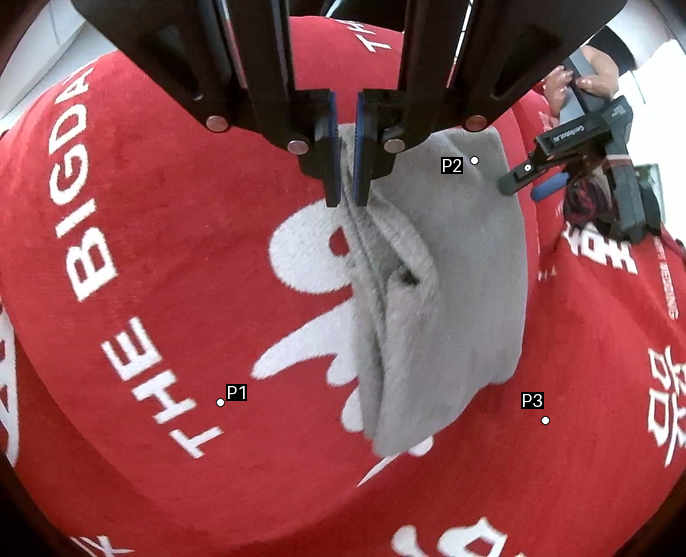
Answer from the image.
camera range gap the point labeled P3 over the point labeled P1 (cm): 7.1
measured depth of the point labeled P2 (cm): 18.5
